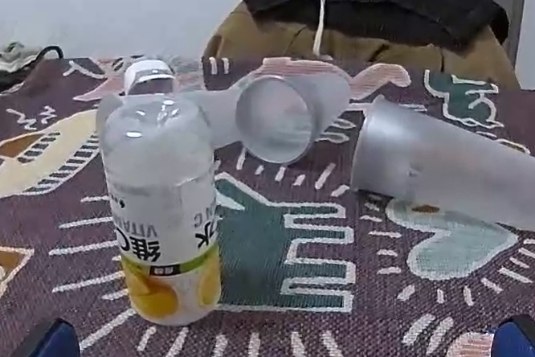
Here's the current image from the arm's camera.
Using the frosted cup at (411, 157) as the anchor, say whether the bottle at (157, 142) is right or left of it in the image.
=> left
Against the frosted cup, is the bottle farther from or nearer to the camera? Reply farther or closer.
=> closer
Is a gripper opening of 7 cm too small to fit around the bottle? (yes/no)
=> no
